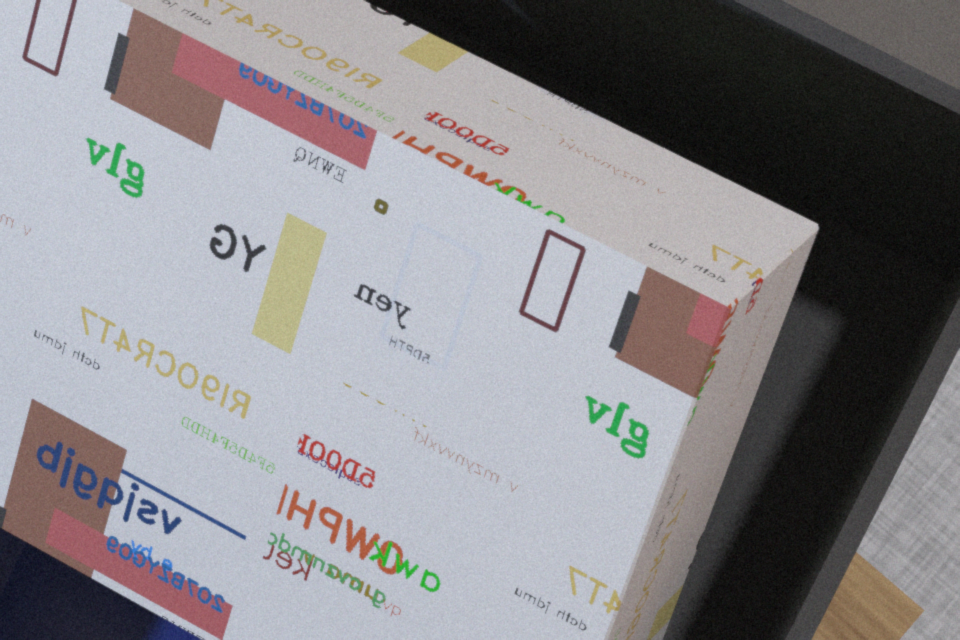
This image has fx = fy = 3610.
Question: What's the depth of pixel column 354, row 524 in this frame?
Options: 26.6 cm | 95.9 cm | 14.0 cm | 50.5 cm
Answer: 95.9 cm

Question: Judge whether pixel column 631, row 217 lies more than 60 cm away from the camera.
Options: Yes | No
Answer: Yes

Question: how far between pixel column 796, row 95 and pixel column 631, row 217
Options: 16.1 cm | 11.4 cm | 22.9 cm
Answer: 16.1 cm

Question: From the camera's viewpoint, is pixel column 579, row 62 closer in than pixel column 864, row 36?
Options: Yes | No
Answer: Yes

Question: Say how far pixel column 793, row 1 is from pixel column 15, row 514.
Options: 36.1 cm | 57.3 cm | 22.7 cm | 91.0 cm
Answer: 91.0 cm

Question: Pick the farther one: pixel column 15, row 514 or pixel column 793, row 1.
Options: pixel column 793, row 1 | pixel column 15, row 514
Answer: pixel column 793, row 1

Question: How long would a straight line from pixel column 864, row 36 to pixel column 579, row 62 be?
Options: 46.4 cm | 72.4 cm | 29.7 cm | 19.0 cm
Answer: 72.4 cm

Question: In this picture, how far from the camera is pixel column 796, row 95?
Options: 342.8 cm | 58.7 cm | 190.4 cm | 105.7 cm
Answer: 105.7 cm

